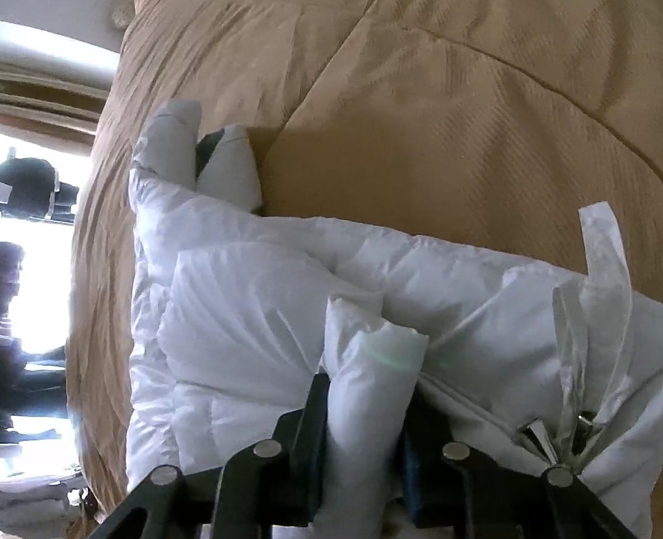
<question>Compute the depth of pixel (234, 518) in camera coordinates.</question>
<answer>0.048 meters</answer>
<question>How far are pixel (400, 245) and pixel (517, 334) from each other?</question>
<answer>0.057 meters</answer>
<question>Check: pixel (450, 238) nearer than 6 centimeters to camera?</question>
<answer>no</answer>
